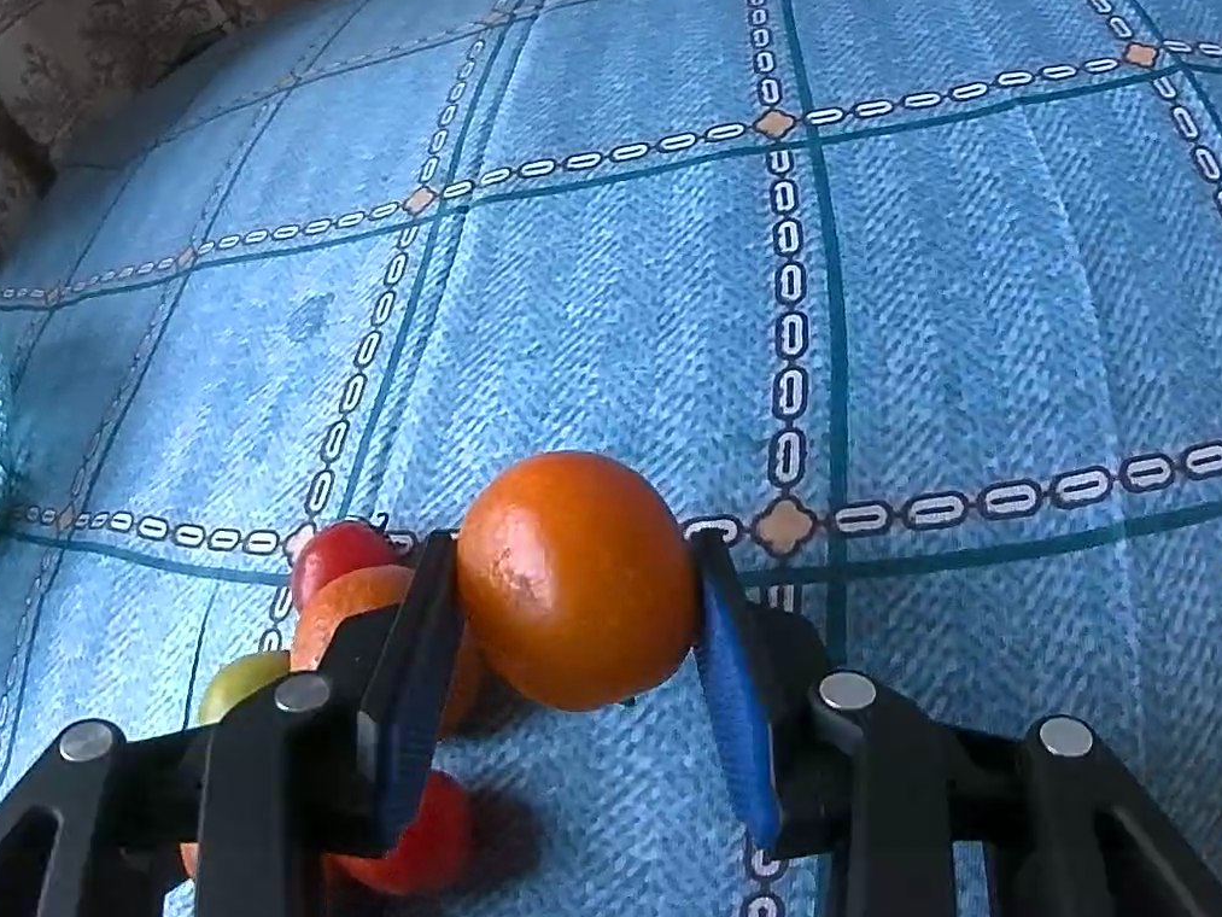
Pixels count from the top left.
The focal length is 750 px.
To keep a tool well away from the orange fruit @ 571,554, on which side of the red tomato @ 350,543 should it wait, left or right in the image? left
If this shot were displayed unmirrored, unlike a selfie preview, is the red tomato @ 350,543 on the left or right of the orange fruit @ 571,554? left
Assuming identical actual sizes, which would cover more pixels: the orange fruit @ 571,554 or the red tomato @ 350,543? the orange fruit
